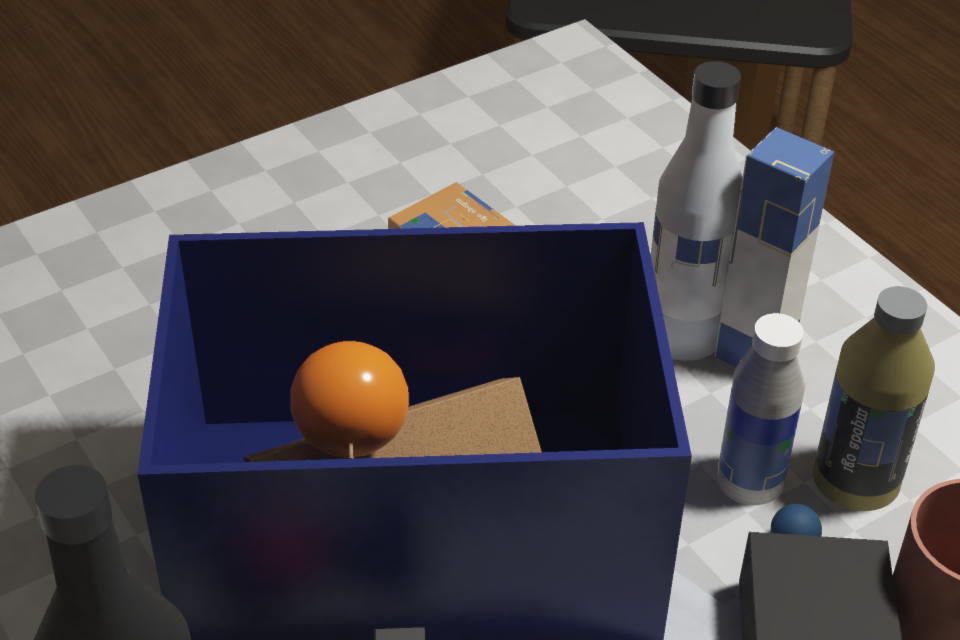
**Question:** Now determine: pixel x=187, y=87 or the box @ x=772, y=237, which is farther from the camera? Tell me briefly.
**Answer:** Looks like pixel x=187, y=87.

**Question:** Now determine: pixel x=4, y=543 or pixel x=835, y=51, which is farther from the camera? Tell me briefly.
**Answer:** Looks like pixel x=835, y=51.

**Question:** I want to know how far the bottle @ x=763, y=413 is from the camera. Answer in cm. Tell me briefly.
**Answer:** I'd estimate 101.5 centimetres.

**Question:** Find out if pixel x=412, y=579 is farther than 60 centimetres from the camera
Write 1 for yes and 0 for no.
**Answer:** 1

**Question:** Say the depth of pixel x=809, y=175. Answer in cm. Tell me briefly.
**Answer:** The camera is 103.6 centimetres from pixel x=809, y=175.

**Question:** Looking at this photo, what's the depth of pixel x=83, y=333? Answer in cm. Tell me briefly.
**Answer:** About 118.8 centimetres.

